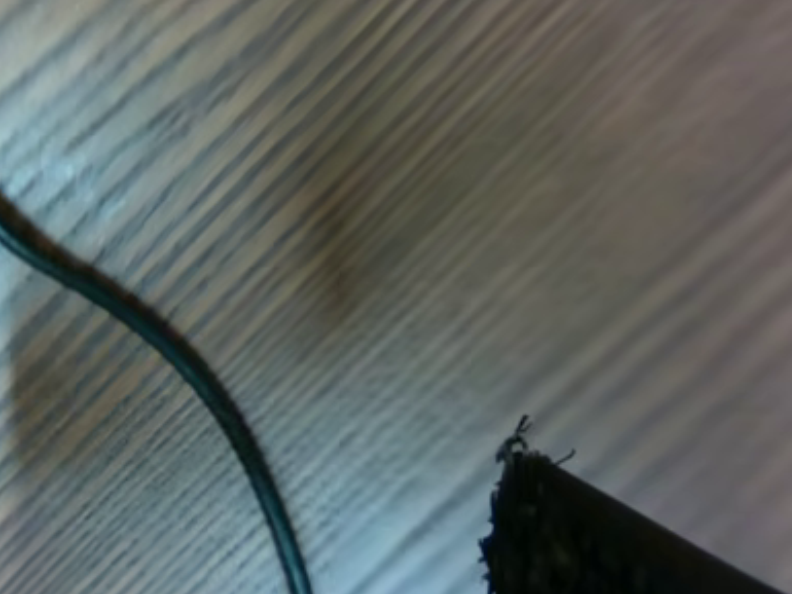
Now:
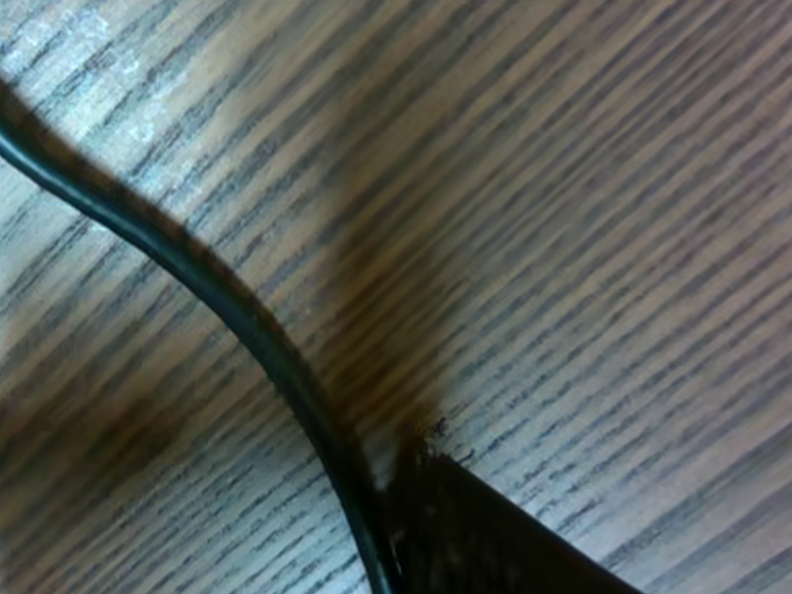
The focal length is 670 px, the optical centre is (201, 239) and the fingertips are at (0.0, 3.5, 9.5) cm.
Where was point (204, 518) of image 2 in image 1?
[147, 508]
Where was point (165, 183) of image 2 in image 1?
[115, 270]
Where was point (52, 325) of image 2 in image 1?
[38, 373]
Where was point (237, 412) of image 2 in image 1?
[167, 427]
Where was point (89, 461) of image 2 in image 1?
[63, 469]
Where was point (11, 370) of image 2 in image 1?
[6, 407]
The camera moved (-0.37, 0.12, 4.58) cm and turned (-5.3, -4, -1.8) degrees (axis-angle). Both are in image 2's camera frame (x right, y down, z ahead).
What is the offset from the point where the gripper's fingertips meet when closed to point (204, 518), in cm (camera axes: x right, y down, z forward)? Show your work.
Match in image 1: (147, 508)
Lens distortion: small
Without the rotation = (147, 508) rotated by (5.3, 4, 1.8) degrees = (188, 437)
Shift in y = 437 - 518 = -81 px
Pixels from centre = 437 - 239 = 198 px
Depth = (focal length · move down - pixels from centre · move ahead) / shift = (670 · 0.12 - 198 · 4.58) / (-81) = (80.4 - 906.84) / (-81) = -826.44 / (-81) = 10.2 cm
Right of the camera = (x - centre x) · depth / focal length = (204 - 201) · 10.2 / 670 = 0.0 cm
Down from the camera = (y - centre y) · depth / focal length = (518 - 239) · 10.2 / 670 = 4.2 cm
From the fingertips = (right, down, depth) - fingertips = (0.0, 4.2, 10.2) - (0.0, 3.5, 9.5) = (0.0, 0.7, 0.7) cm
If I closed now, would that point be between the fingertips? maybe
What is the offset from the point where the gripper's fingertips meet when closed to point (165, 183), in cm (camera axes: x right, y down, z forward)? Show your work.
Match in image 1: (115, 270)
Lens distortion: small
Without the rotation = (115, 270) rotated by (5.3, 4, 1.8) degrees = (162, 206)
Shift in y = 206 - 183 = 23 px
Pixels from centre = 206 - 239 = -33 px
Depth = (focal length · move down - pixels from centre · move ahead) / shift = (670 · 0.12 - (-33) · 4.58) / 23 = (80.4 - (-151.14)) / 23 = 231.54 / 23 = 10.1 cm
Right of the camera = (x - centre x) · depth / focal length = (165 - 201) · 10.1 / 670 = -0.5 cm
Down from the camera = (y - centre y) · depth / focal length = (183 - 239) · 10.1 / 670 = -0.8 cm
From the fingertips = (right, down, depth) - fingertips = (-0.5, -0.8, 10.1) - (0.0, 3.5, 9.5) = (-0.5, -4.3, 0.6) cm
If I closed now, would that point be between the fingertips? no
